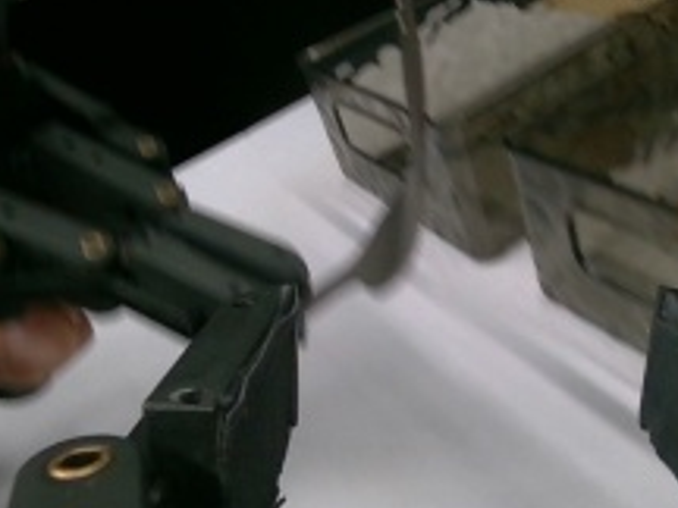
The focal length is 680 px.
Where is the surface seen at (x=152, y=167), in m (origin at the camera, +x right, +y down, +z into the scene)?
(-0.051, -0.023, 0.193)

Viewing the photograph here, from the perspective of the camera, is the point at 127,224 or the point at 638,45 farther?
the point at 638,45

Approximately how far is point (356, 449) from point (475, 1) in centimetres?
30.4

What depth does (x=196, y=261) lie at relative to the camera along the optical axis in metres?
0.160

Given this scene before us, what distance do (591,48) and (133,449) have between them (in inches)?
11.14

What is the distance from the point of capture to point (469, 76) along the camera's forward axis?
45.3 centimetres

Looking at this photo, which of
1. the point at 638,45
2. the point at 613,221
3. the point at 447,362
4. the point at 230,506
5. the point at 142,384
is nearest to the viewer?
the point at 230,506

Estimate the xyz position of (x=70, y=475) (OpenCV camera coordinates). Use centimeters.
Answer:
(-2.5, 2.1, 6.4)

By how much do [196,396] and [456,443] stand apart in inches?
7.55

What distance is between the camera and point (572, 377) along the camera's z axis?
24.8 centimetres

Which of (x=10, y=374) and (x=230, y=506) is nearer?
(x=230, y=506)

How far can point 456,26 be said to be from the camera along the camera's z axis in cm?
43.5

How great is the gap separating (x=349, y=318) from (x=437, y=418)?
8.2 centimetres

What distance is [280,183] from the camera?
46.5 centimetres

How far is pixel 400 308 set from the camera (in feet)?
1.038

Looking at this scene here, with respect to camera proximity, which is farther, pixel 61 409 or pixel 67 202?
pixel 61 409

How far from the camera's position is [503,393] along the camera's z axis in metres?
0.255

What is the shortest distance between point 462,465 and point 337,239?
0.574 ft

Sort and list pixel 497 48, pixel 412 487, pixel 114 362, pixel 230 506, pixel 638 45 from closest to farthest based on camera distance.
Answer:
pixel 230 506, pixel 412 487, pixel 638 45, pixel 114 362, pixel 497 48

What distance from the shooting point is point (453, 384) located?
26.8cm

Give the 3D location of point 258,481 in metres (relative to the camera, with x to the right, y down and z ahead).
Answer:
(-0.009, 0.026, 0.079)

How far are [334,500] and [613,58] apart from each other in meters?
0.223

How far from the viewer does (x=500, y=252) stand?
0.316 meters
